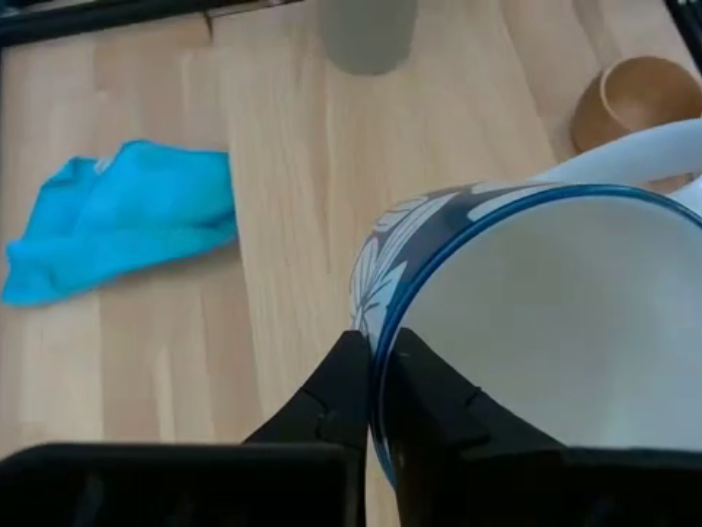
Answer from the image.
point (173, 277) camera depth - 42.1 centimetres
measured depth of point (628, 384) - 12.3 centimetres
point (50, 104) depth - 48.4 centimetres
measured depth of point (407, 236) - 11.6 centimetres
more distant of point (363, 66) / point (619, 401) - point (363, 66)
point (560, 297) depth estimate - 12.3 centimetres
